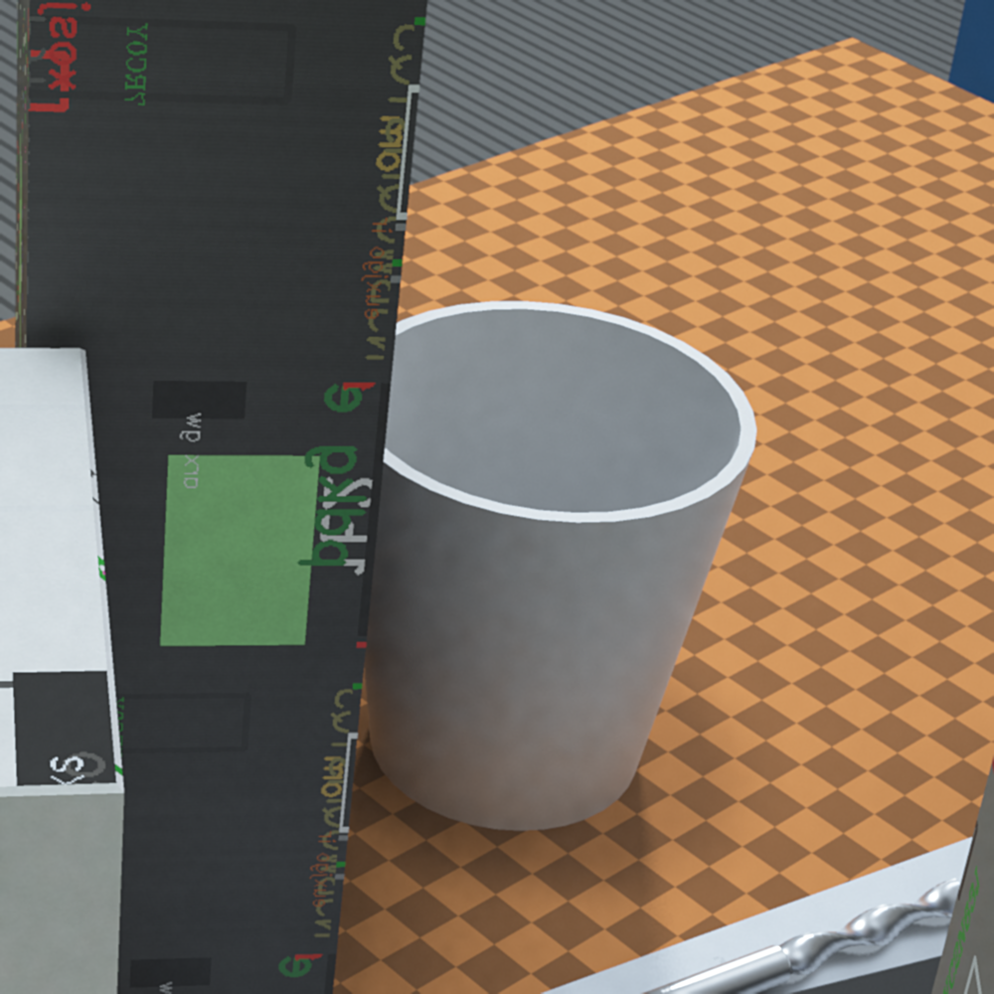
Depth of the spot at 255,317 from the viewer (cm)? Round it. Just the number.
40
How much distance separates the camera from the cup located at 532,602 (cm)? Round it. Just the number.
51
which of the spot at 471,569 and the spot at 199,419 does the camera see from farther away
spot at 471,569
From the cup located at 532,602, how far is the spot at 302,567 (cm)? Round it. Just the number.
9
